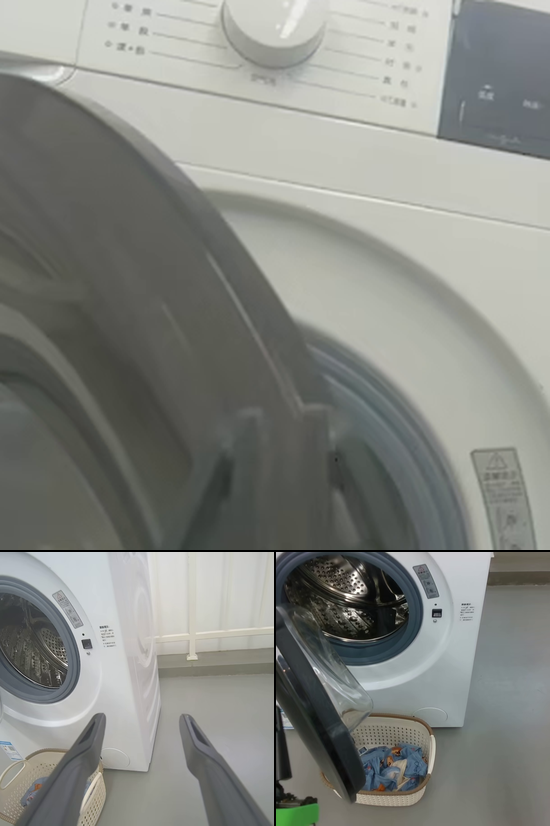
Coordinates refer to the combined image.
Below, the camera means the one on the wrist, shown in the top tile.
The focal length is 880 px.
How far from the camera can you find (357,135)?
0.479 m

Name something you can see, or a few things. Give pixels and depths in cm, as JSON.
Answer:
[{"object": "control dial", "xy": [271, 11], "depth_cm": 46.2}]

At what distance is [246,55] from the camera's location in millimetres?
474

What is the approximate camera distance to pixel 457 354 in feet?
1.630

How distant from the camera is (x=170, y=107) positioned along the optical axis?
1.543 ft

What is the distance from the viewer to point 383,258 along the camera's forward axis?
48.8cm

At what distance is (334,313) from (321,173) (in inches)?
3.02

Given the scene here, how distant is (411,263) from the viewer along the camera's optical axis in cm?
48.3

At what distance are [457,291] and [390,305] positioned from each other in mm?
38

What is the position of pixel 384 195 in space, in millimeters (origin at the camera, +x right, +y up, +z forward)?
(59, 41, 479)

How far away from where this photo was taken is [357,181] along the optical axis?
0.478 m

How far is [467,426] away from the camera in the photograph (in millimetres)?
501

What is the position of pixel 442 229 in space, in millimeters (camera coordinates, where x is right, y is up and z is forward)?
(91, 23, 481)
